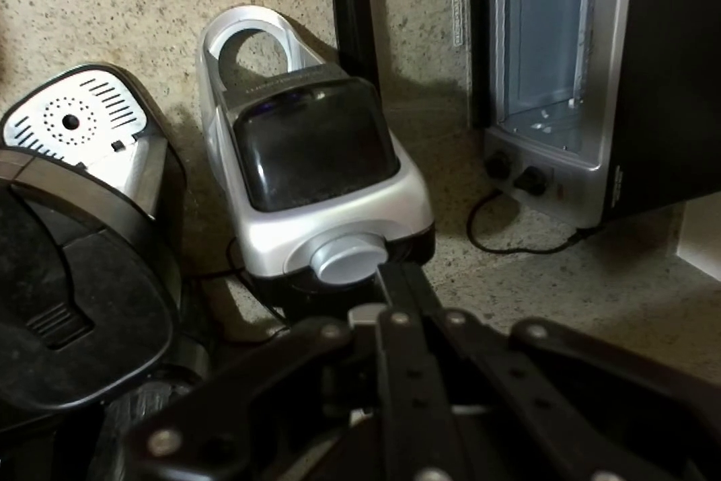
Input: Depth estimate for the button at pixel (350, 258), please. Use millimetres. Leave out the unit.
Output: 249
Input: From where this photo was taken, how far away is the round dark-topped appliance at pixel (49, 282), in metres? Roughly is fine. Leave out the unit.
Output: 0.34
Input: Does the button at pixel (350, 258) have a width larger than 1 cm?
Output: Yes.
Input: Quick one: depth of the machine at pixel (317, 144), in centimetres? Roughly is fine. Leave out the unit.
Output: 25
